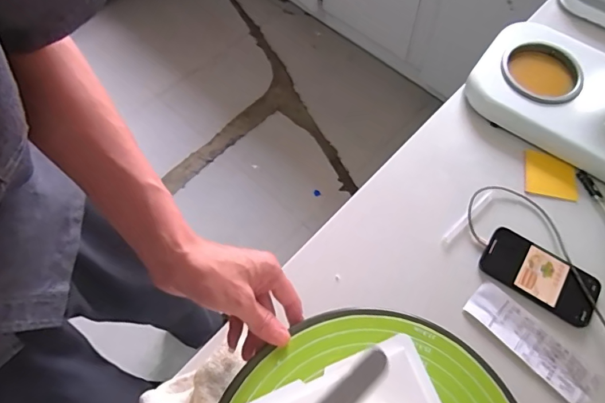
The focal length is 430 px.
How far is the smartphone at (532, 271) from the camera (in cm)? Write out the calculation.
Opposite edges: (486, 245), (594, 308)
True size across the line of sight ≈ 16.6 cm
Size in the image = √((594 − 486)² + (308 − 245)²) = 125 px
Depth = focal length × true size / size in the image = 430 × 16.6 / 125 = 57.1 cm
